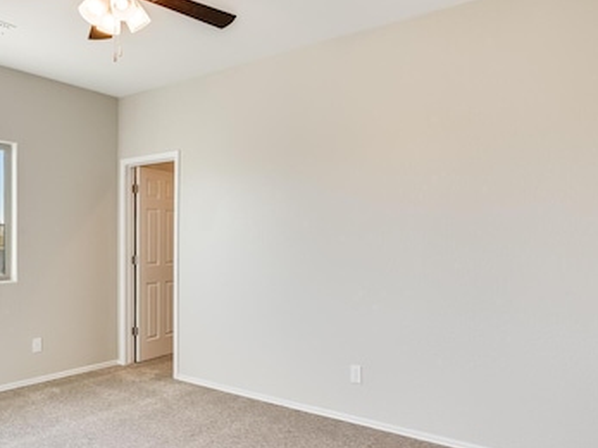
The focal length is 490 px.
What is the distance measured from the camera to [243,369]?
399cm

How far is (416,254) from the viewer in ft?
10.8

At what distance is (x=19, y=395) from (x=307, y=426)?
7.70ft

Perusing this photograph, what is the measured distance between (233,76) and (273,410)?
2684 millimetres

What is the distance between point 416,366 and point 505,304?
0.68m

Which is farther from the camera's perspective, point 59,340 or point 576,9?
point 59,340

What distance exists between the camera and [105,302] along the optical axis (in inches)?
184

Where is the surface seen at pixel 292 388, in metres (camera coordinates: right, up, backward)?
(-0.07, -1.26, -3.75)

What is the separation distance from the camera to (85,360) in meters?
4.46

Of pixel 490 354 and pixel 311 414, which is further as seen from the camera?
pixel 311 414

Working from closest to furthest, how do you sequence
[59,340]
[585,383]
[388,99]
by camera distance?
[585,383] < [388,99] < [59,340]

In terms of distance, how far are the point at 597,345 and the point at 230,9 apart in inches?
111

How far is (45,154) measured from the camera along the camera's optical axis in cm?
417

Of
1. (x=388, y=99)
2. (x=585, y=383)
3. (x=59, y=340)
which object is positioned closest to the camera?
(x=585, y=383)

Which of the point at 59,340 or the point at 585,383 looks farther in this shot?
the point at 59,340

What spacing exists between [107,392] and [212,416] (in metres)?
1.05

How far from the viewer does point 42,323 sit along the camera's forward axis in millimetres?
4105

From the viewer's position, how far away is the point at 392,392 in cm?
335

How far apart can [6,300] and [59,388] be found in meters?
0.87

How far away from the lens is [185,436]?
10.1 ft

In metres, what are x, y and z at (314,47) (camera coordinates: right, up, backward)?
(0.09, 1.30, -3.73)

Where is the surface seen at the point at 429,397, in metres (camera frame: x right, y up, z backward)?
(0.81, -1.10, -3.23)

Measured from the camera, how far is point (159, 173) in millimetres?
5152
